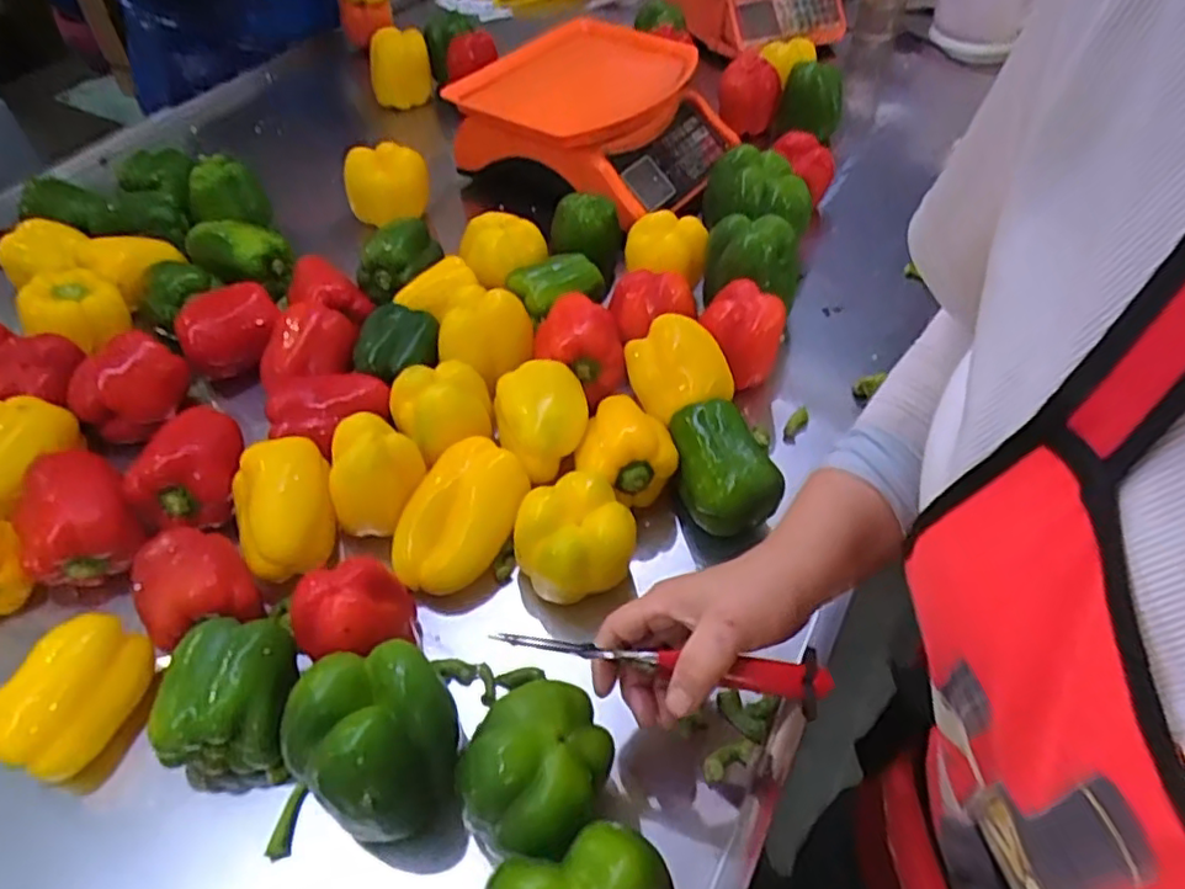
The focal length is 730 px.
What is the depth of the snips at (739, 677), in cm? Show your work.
Edges: (494, 634), (814, 709)
Real size ≈ 18.0 cm
Size in pixels = √((814 - 494)² + (709 - 634)²) = 329 px
Distance from the camera = focal length · real size / size in pixels = 730 · 18.0 / 329 = 39.9 cm
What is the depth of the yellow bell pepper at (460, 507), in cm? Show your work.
Edges: (506, 449), (412, 590)
Real size ≈ 13.1 cm
Size in pixels = √((506 - 412)² + (590 - 449)²) = 169 px
Distance from the camera = focal length · real size / size in pixels = 730 · 13.1 / 169 = 56.6 cm
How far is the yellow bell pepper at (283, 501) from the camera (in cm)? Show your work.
Edges: (281, 437), (281, 583)
Real size ≈ 11.0 cm
Size in pixels = 583 - 437 = 146 px
Distance from the camera = focal length · real size / size in pixels = 730 · 11.0 / 146 = 55.0 cm
